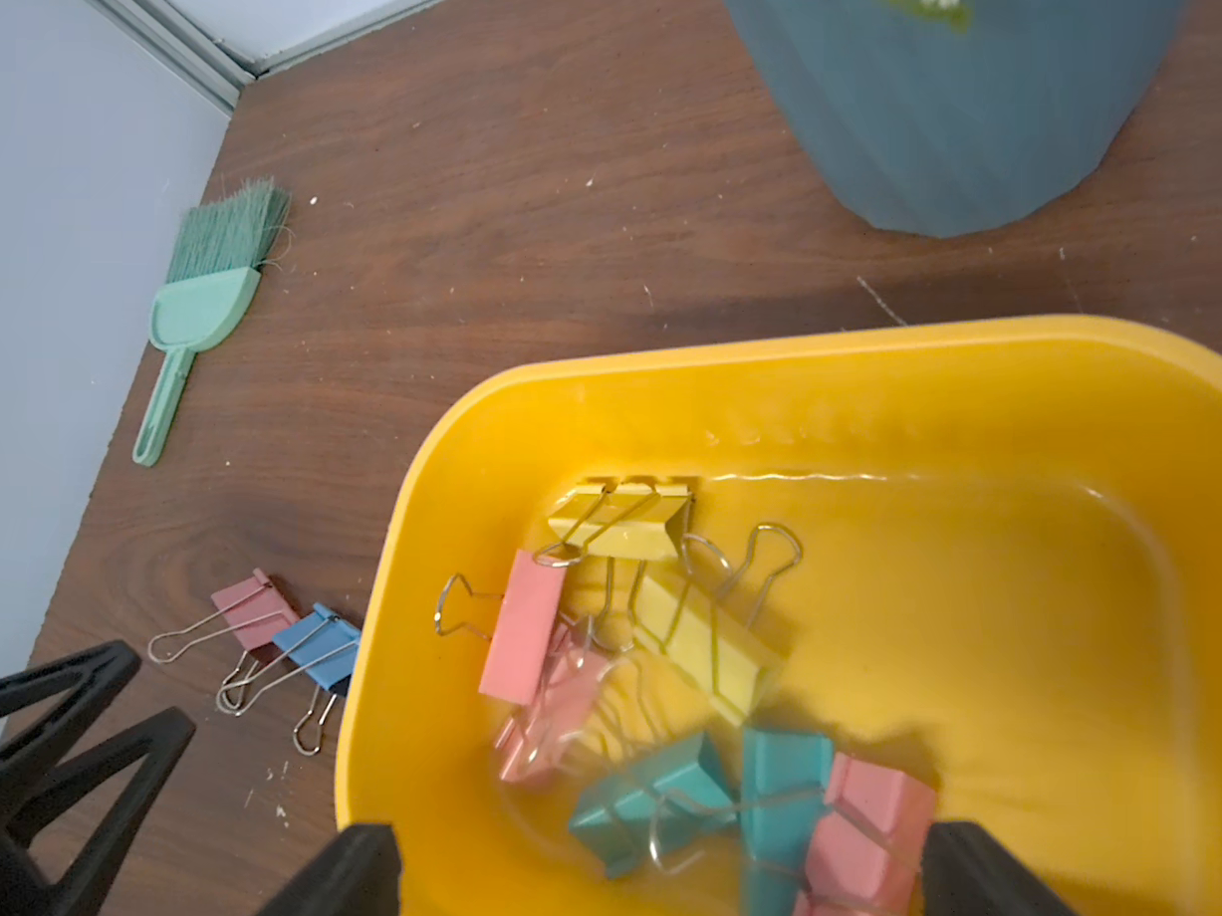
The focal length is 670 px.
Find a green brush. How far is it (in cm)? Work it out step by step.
Position in the image: (225, 239)
Edge pixels: (138, 463), (246, 185)
Span in the image = √((246 - 138)² + (463 - 185)²) = 298 px
Actual span ≈ 21.8 cm
Depth = focal length × actual span / span in the image = 670 × 21.8 / 298 = 49.0 cm
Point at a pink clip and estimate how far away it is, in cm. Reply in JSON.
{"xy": [531, 599], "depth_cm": 25.5}
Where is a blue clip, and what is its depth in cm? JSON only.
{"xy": [611, 823], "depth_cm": 21.7}
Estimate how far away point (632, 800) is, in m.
0.213
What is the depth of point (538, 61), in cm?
41.0
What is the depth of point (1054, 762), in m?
0.182
